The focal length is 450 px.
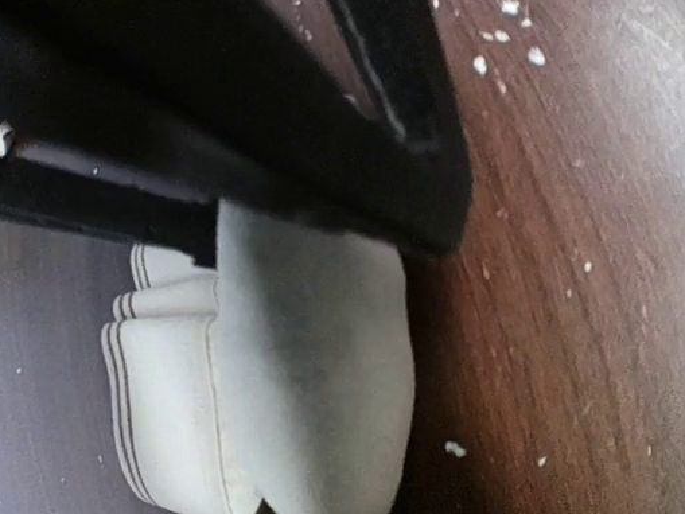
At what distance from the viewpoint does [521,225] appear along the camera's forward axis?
89 millimetres

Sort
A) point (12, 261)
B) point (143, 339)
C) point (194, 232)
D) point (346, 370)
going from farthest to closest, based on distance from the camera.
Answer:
point (12, 261), point (143, 339), point (194, 232), point (346, 370)

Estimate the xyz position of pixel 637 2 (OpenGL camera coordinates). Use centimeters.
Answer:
(6.5, 5.6, -7.5)

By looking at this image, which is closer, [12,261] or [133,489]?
[133,489]

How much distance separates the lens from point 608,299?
3.09 inches

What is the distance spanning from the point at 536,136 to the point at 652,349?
50 millimetres

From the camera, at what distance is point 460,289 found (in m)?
0.095

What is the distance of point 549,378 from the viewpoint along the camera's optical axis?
8.4cm

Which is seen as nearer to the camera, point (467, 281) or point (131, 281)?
point (467, 281)

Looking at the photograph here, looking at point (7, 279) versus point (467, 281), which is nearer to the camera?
point (467, 281)

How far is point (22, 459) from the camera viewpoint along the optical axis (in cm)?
23.3

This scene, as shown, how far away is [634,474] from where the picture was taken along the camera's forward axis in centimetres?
7.2

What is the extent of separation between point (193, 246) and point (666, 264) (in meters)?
0.096

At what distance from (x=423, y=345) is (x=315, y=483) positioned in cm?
4.4

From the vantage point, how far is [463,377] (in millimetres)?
93

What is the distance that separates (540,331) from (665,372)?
0.028 meters

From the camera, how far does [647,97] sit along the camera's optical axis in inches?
2.94

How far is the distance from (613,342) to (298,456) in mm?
63

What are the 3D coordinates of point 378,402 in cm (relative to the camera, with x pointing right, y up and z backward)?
(0.6, -2.3, -7.0)

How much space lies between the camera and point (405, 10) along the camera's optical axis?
4.7 cm

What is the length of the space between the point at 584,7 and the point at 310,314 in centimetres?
8.8

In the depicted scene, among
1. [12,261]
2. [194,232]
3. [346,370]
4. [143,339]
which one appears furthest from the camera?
[12,261]

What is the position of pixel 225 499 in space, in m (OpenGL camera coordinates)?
(-0.033, -0.070, -0.115)
